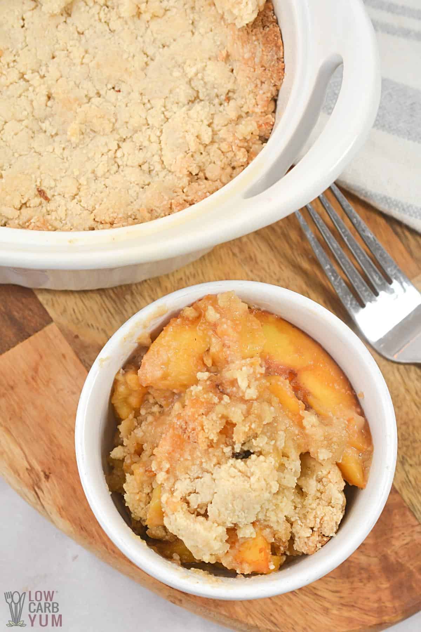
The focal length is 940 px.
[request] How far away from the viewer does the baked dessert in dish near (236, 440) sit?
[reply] 264 millimeters
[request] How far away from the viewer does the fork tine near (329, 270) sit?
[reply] 322 millimeters
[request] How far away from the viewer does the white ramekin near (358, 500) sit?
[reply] 278 millimeters
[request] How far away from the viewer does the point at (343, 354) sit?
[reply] 287 millimeters
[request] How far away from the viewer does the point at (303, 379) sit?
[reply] 281 millimeters
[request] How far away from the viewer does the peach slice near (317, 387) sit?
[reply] 282 millimeters
